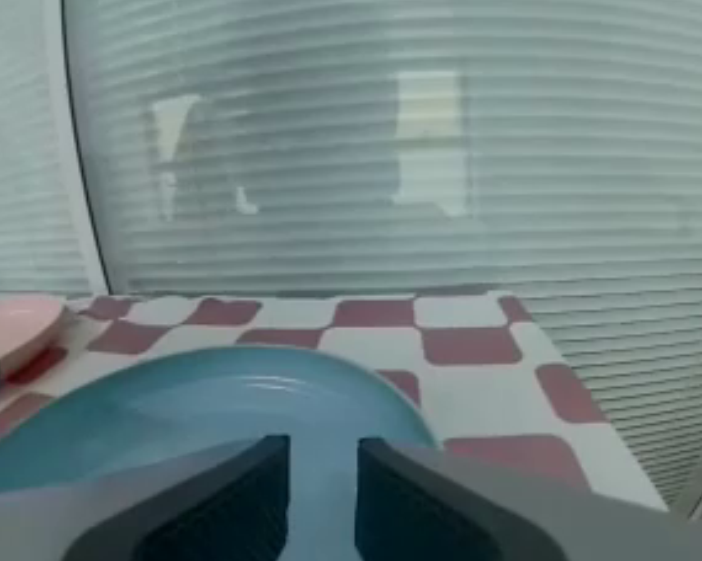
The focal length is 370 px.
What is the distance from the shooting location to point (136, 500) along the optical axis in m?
0.067

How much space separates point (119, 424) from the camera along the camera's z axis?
0.220m

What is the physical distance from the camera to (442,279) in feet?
1.482

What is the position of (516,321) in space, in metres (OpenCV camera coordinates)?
(0.163, 0.041, 0.351)

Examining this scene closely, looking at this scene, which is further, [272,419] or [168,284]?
[168,284]

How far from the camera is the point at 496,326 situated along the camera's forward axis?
345 millimetres

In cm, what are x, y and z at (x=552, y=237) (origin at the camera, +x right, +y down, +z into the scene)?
(24.5, -5.1, 42.0)

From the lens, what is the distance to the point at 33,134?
41.3cm

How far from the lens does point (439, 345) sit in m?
0.322

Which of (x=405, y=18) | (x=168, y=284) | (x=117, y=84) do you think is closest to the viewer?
(x=405, y=18)

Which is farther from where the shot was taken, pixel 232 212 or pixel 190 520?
pixel 232 212

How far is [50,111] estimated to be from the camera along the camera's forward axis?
1.315 feet

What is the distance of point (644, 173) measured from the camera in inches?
14.93

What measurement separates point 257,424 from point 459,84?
0.382 meters

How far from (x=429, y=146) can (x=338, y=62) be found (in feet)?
0.451

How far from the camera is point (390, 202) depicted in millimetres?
423

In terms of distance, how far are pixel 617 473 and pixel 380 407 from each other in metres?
0.145

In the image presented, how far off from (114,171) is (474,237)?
0.472m

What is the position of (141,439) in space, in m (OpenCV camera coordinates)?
(-0.138, 0.107, 0.218)

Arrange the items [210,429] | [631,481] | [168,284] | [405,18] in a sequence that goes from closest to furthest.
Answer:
[631,481] < [210,429] < [405,18] < [168,284]

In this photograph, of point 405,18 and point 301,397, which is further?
point 405,18

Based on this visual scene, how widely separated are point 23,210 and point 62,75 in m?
0.232

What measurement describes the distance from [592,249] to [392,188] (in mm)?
263
